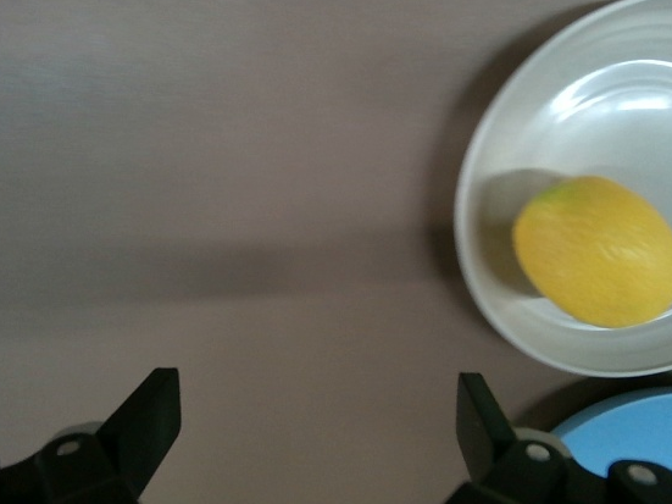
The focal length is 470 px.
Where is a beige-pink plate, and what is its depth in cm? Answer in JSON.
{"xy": [638, 89], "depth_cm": 23.3}
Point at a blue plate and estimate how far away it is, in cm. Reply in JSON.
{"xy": [650, 443], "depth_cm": 29.6}
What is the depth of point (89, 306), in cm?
26.6
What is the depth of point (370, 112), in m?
0.24
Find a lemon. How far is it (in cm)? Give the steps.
Position in the image: (599, 250)
Endpoints: (532, 198), (669, 306)
Span in pixels = √((669 − 532)² + (306 − 198)²) = 174 px
True span ≈ 7.8 cm
Depth = focal length × true span / span in pixels = 470 × 7.8 / 174 = 21.1 cm
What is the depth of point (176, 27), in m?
0.23
